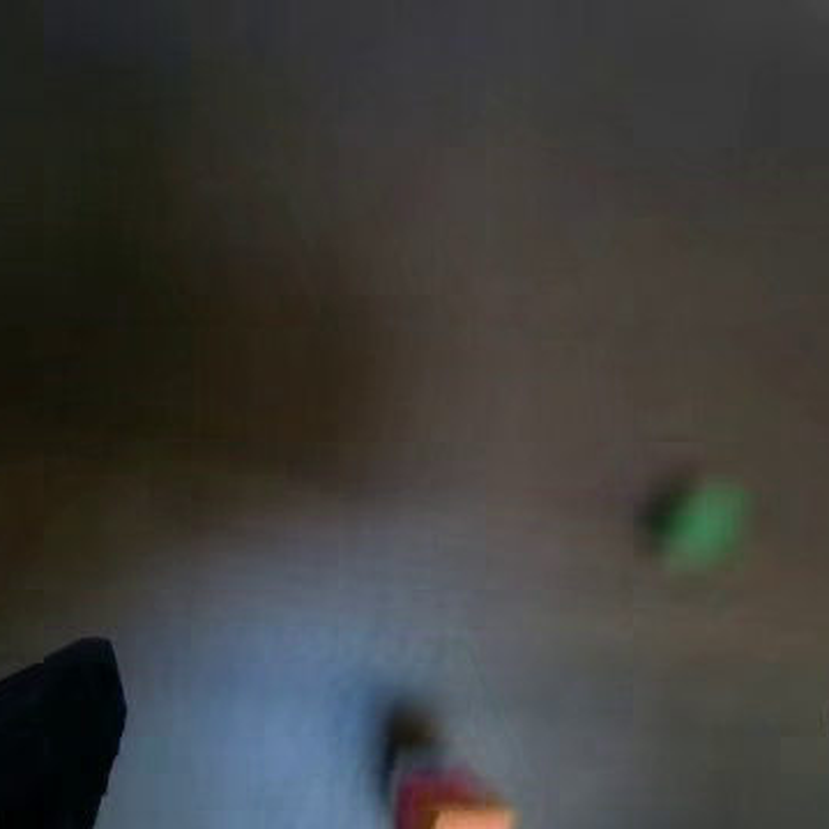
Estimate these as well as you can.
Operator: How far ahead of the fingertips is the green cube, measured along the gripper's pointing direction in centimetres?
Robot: For the fingertips to be even with the green cube, the arm must advance 27.1 cm.
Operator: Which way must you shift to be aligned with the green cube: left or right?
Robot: In the photo, the green cube is found to the right of the gripper.
